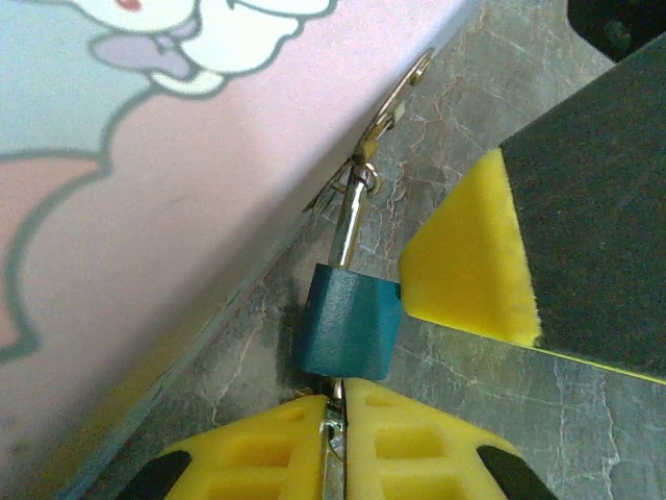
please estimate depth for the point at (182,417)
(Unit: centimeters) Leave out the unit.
9.1
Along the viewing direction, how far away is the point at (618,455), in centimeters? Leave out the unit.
12.3
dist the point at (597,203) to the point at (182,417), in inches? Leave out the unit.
3.6
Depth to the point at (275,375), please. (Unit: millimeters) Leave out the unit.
101
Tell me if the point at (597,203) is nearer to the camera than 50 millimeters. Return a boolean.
false
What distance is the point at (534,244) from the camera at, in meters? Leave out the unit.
0.065
